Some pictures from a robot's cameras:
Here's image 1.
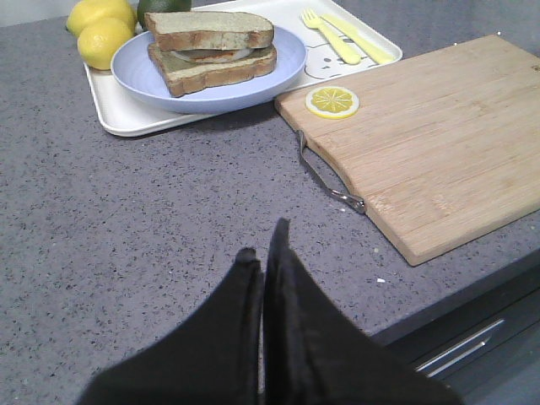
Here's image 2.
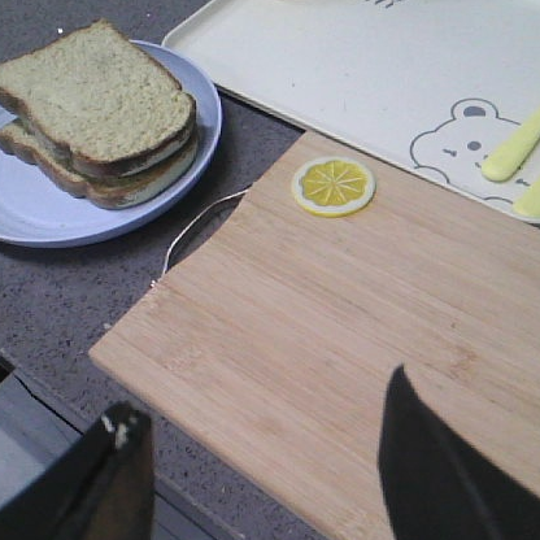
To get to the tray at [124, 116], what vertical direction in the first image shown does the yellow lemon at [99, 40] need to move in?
down

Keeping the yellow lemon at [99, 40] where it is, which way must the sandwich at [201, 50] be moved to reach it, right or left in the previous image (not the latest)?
left

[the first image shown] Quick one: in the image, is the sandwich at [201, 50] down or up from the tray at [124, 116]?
up

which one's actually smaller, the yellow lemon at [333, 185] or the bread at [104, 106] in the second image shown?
the yellow lemon

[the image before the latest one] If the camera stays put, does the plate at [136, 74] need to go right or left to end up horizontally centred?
right

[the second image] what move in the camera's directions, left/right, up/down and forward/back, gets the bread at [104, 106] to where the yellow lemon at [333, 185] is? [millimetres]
164 mm right, 58 mm down, 17 mm back

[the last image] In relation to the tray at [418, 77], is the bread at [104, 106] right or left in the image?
left

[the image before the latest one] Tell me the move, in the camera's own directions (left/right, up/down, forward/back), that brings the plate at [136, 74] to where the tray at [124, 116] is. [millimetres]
1 mm left, 56 mm down, 37 mm back

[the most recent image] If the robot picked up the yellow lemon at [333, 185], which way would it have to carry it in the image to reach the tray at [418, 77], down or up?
up

